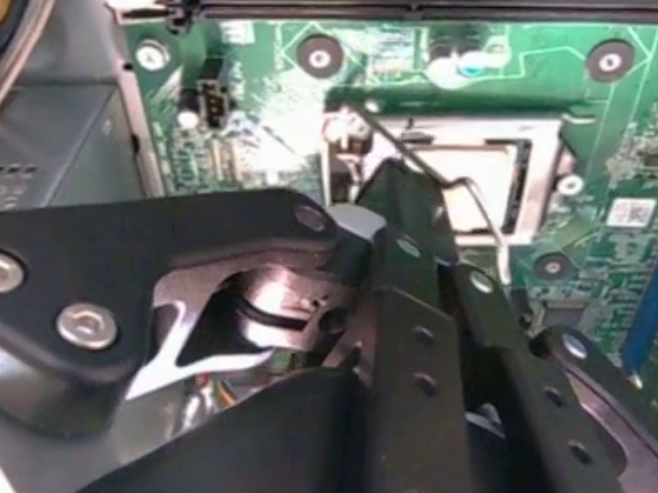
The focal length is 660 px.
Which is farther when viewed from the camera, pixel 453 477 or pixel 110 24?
pixel 110 24

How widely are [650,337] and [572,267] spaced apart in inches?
1.59

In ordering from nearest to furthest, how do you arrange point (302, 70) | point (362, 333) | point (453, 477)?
point (453, 477) → point (362, 333) → point (302, 70)

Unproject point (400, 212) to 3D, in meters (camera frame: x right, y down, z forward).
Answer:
(0.015, -0.007, 0.134)

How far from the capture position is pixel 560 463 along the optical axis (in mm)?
78

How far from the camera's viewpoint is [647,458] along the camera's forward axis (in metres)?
0.099

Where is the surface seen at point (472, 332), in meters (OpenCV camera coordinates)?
(0.024, 0.014, 0.108)

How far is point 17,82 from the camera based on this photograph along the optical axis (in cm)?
19.3

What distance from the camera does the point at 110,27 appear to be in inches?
7.13

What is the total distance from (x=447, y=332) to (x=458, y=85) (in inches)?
3.97

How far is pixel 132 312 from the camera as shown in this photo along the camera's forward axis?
0.252 feet

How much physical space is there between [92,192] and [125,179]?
2.5 centimetres

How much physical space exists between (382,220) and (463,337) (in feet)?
0.103

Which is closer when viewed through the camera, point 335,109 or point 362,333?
point 362,333

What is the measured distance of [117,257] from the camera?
84 millimetres

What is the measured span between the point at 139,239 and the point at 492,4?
0.356ft

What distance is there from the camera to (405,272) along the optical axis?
109mm

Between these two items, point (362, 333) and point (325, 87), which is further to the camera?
point (325, 87)

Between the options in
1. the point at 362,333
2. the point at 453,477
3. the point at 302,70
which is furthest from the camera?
the point at 302,70

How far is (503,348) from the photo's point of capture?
10.1 centimetres

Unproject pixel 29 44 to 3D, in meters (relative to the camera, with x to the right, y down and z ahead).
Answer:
(-0.075, -0.050, 0.166)

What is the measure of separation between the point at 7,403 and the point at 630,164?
178mm

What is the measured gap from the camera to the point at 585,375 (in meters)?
0.110
